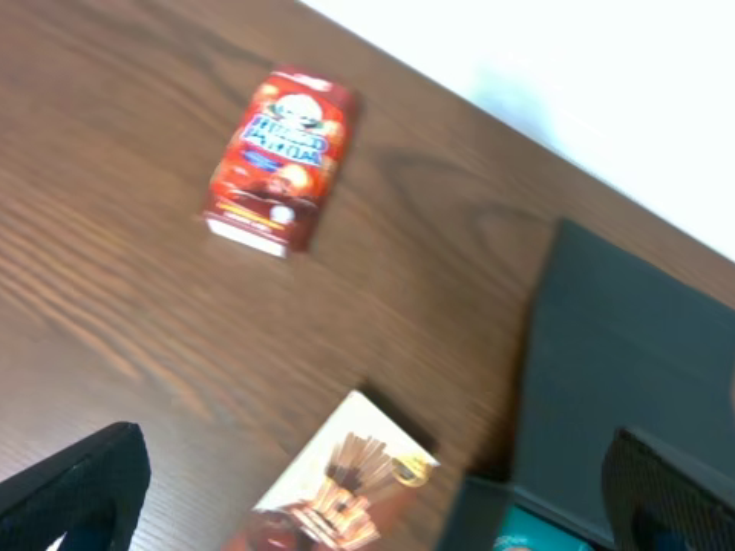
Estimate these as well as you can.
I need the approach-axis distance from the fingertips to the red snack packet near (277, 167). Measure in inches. 11.6 inches more.
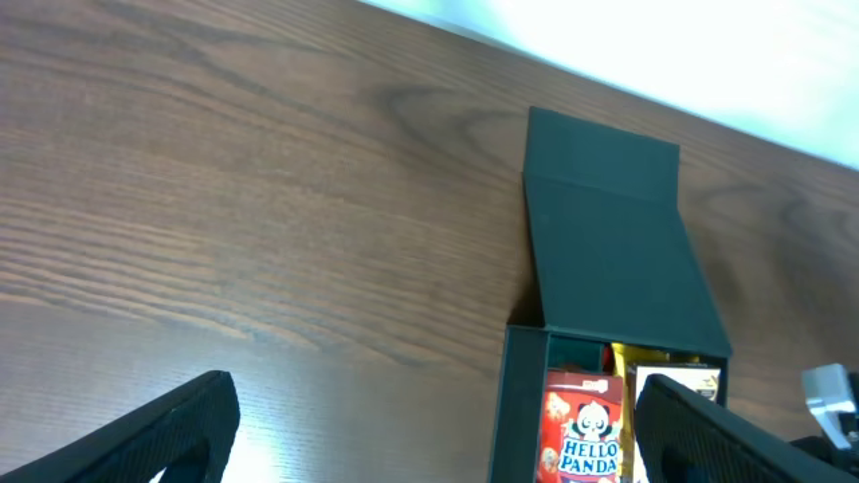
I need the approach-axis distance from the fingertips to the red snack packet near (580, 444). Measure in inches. 6.8 inches more.
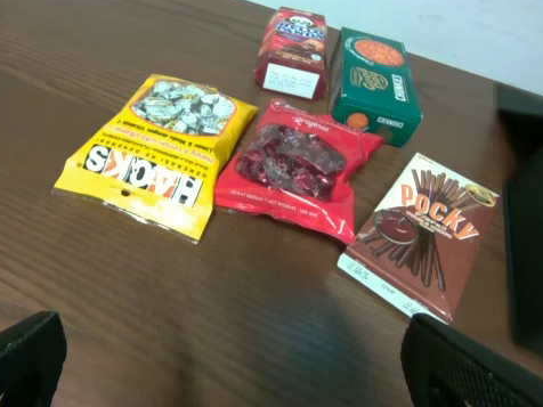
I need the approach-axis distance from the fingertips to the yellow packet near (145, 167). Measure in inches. 7.2 inches more.
